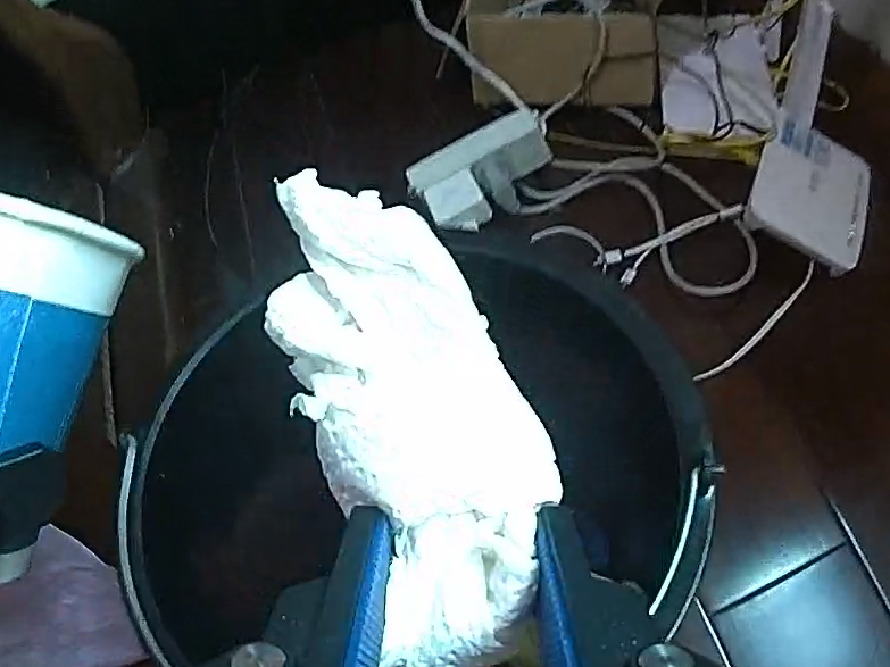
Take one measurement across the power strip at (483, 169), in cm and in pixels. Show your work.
Actual size: about 8.5 cm
Edges: (464, 135), (508, 214)
Apparent size = sqrt((508 - 464)^2 + (214 - 135)^2) = 90 px
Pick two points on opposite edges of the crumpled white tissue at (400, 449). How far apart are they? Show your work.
Actual size: about 3.9 cm
Edges: (321, 471), (538, 413)
Apparent size = sqrt((538 - 321)^2 + (471 - 413)^2) = 225 px
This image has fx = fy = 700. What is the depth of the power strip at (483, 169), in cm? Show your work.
Depth = focal length * actual size / apparent size = 700 * 8.5 / 90 = 66.1 cm
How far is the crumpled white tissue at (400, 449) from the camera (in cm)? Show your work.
Depth = focal length * actual size / apparent size = 700 * 3.9 / 225 = 12.1 cm
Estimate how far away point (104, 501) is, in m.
0.35
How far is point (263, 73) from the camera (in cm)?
87.4
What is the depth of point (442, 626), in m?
0.11
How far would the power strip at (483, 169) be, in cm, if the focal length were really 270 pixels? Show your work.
Depth = focal length * actual size / apparent size = 270 * 8.5 / 90 = 25.5 cm
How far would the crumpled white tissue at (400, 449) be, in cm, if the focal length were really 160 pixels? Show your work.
Depth = focal length * actual size / apparent size = 160 * 3.9 / 225 = 2.8 cm
